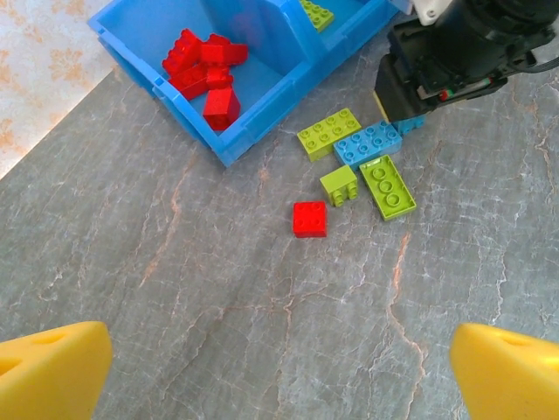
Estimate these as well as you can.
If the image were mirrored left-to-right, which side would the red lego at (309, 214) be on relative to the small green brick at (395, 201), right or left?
Right.
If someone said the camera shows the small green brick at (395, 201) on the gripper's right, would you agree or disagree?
Agree.
